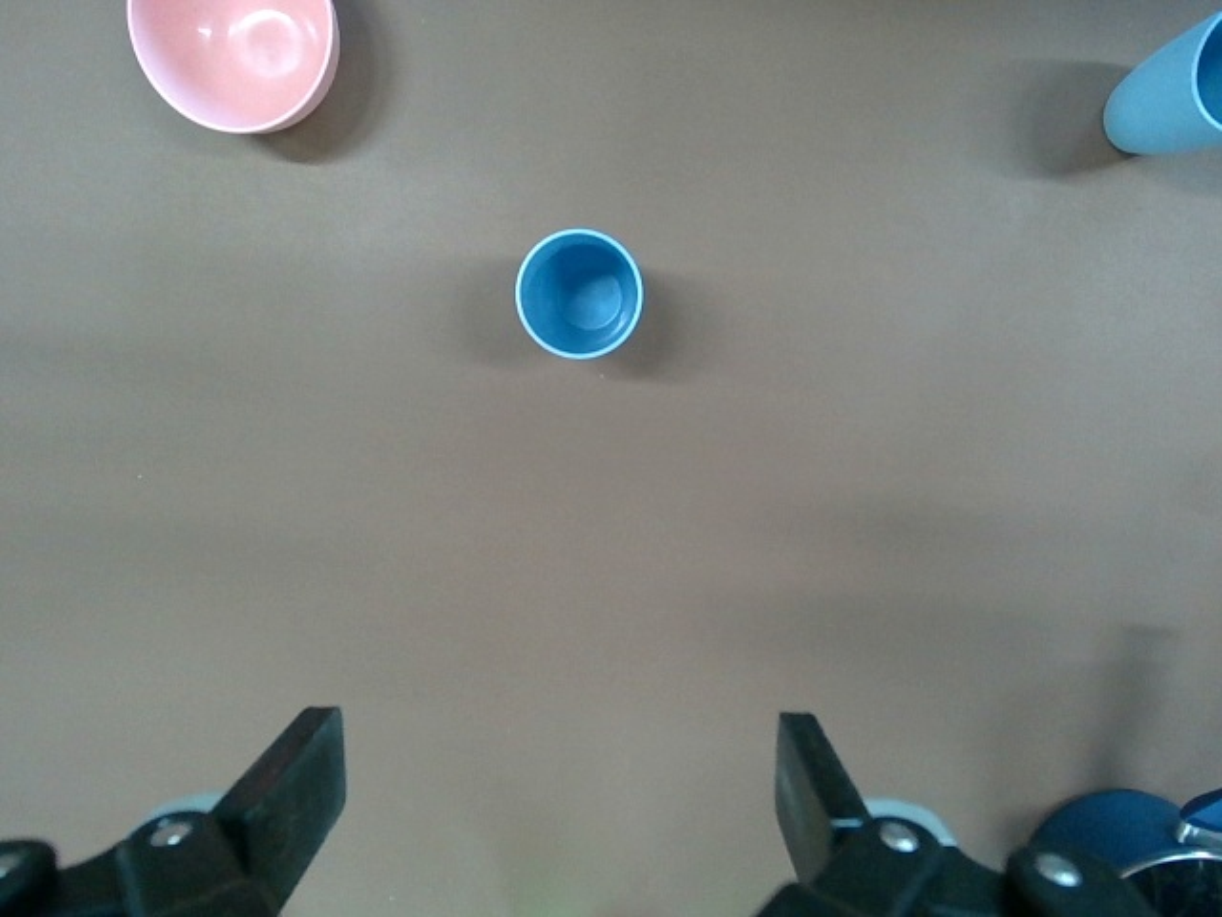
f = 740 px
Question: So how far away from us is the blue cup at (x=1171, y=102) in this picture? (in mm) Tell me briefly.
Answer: From the lens, the blue cup at (x=1171, y=102) is about 445 mm away.

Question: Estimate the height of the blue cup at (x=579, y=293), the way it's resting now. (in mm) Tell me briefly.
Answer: The blue cup at (x=579, y=293) rises 92 mm from the work surface.

